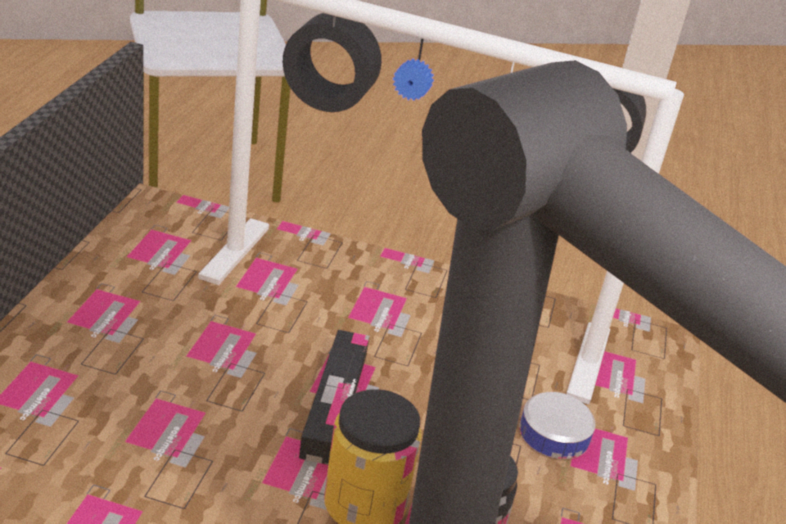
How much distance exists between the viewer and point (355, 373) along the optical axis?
1.23 meters

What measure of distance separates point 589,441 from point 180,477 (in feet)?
1.54

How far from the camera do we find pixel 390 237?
10.439ft

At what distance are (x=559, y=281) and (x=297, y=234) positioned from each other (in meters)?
1.71

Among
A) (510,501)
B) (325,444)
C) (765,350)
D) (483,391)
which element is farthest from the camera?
(325,444)

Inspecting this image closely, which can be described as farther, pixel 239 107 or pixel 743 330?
pixel 239 107

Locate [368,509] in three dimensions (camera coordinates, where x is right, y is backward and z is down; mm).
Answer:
(-25, -1047, 250)

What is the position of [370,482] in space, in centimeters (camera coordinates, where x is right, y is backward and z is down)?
(-2.2, -102.6, 21.8)

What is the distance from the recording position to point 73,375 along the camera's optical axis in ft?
3.97

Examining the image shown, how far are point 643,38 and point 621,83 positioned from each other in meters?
2.30

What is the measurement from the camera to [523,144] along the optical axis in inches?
23.96

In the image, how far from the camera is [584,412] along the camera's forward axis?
1.23m

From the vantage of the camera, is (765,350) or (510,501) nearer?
(765,350)

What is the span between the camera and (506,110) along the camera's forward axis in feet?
2.00

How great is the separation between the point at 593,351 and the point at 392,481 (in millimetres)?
409

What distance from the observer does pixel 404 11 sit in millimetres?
4399

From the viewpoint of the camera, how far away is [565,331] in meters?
1.41
